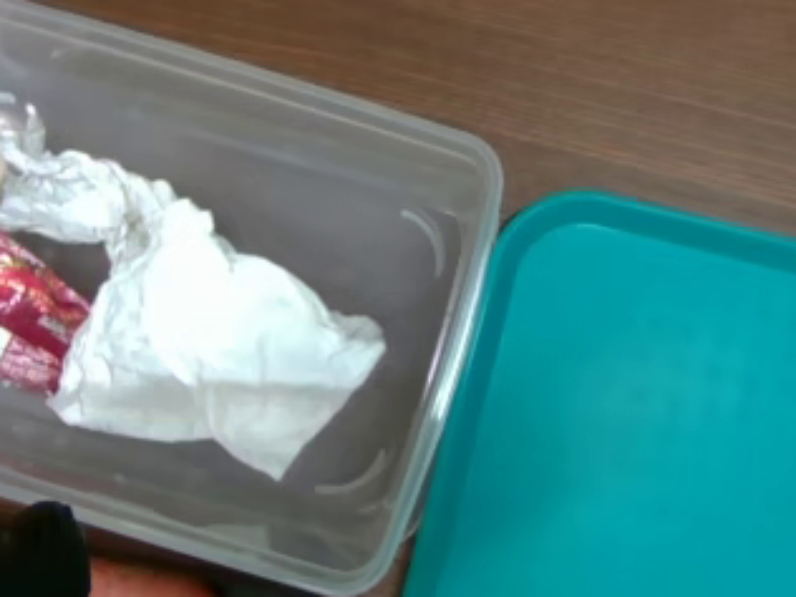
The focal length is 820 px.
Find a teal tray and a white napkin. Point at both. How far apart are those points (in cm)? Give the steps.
Teal tray: pixel (746, 391), depth ≈ 41.3 cm
White napkin: pixel (215, 356), depth ≈ 37.6 cm
Gap in the image plane ≈ 25.7 cm
Depth gap = 41.3 − 37.6 = 3.7 cm
Straight-line distance = √(gap in the image plane² + depth gap²) = √(25.7² + 3.7²) = 26.0 cm
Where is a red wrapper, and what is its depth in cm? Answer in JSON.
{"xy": [3, 311], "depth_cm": 38.4}
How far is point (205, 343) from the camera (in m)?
0.374
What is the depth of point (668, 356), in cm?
41.5
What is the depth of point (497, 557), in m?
0.399
